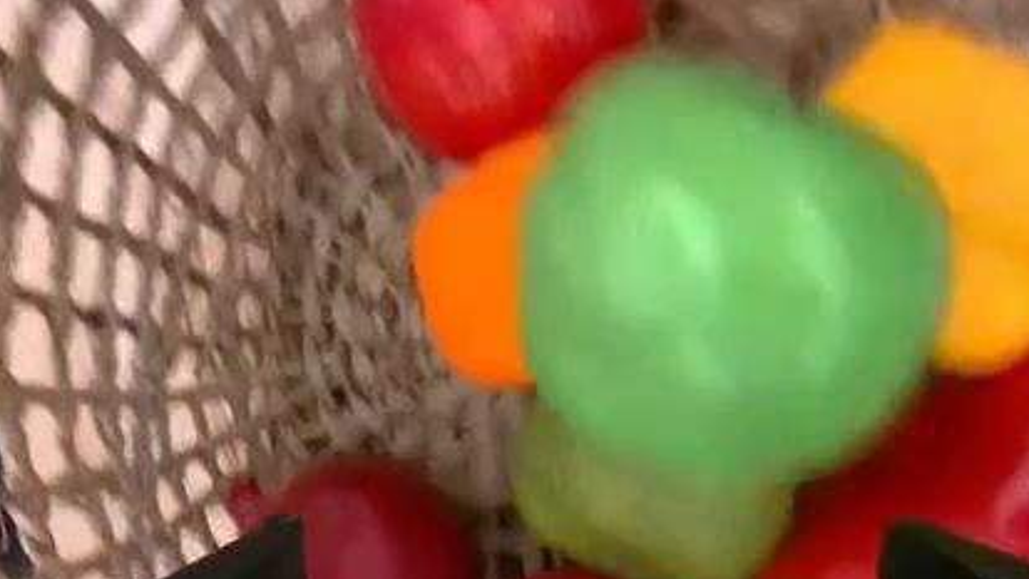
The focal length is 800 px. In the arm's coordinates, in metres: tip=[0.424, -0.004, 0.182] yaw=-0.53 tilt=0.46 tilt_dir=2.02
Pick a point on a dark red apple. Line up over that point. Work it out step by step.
Dark red apple: pixel (483, 31)
Where the gripper would land: (686, 477)
Offset right in the picture ≈ -0.060 m
Offset up in the picture ≈ 0.102 m
Picture right, in the arm's axes = (cos(yaw), sin(yaw)) = (cos(-0.53), sin(-0.53)) = (0.863, -0.506)
Picture up, in the arm's axes = (-sin(yaw), cos(yaw)) = (0.506, 0.863)
Move = offset right · picture right + offset up · picture up = -0.060 · (0.863, -0.506) + 0.102 · (0.506, 0.863) = (0.000, 0.118) m
New position = tip + move = (0.424, -0.004) + (0.000, 0.118) = (0.424, 0.114) m
Length of the move = √(0.000² + 0.118²) = 0.118 m
Lined up to begin with (within 0.02 m)? 0.118 ≥ 0.02, so no
